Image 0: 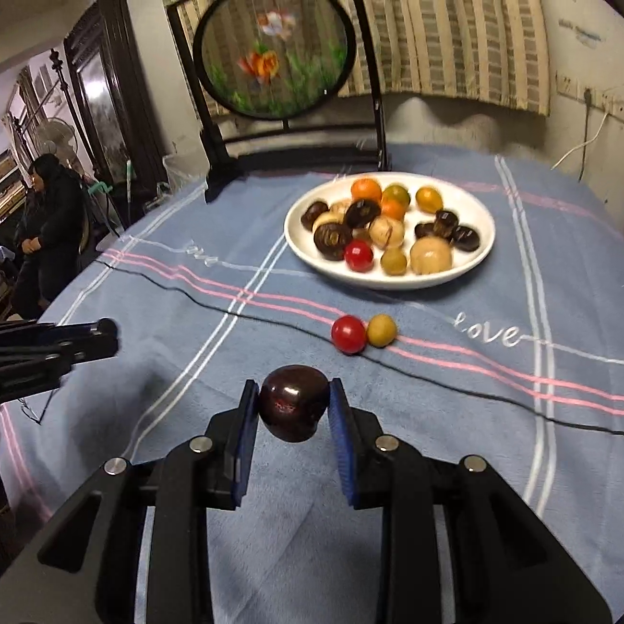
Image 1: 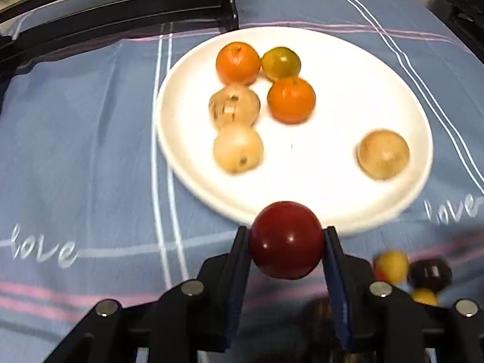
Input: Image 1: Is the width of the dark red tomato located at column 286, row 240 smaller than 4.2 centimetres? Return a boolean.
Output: true
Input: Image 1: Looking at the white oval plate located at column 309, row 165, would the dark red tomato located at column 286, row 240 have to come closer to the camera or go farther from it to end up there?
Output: farther
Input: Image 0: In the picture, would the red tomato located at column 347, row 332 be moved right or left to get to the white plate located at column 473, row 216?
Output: right
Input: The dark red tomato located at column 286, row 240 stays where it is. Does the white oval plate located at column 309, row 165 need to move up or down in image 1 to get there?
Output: down
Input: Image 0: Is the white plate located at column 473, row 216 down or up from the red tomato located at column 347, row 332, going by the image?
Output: up
